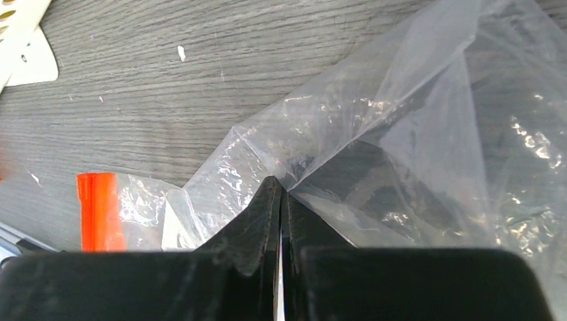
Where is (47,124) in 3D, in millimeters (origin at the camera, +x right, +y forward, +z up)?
(-165, 265, 25)

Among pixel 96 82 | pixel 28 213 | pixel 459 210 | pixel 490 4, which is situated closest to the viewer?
pixel 490 4

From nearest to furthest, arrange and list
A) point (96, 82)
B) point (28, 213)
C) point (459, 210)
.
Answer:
point (459, 210) < point (96, 82) < point (28, 213)

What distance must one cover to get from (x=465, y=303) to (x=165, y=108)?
161 millimetres

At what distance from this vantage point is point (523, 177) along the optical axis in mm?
94

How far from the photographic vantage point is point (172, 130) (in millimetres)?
179

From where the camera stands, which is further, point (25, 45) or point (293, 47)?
point (25, 45)

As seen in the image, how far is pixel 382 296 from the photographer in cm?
3.3

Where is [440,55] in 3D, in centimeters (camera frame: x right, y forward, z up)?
(3.9, 9.1, 2.6)

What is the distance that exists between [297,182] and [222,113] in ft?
0.140

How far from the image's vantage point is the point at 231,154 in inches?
6.19

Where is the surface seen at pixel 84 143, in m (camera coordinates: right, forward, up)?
(-0.128, 0.244, 0.011)

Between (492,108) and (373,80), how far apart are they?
32 millimetres

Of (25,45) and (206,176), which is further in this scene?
(25,45)

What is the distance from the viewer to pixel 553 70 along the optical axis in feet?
0.262

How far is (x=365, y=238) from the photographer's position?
0.132 m

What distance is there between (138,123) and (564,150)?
17.6 cm

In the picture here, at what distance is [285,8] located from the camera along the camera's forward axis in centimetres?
11.2

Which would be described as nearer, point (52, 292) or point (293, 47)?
point (52, 292)

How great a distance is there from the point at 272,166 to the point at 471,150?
0.071 m

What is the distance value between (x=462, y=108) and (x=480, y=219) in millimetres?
33

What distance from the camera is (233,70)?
0.451 ft

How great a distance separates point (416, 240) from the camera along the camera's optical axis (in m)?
0.124
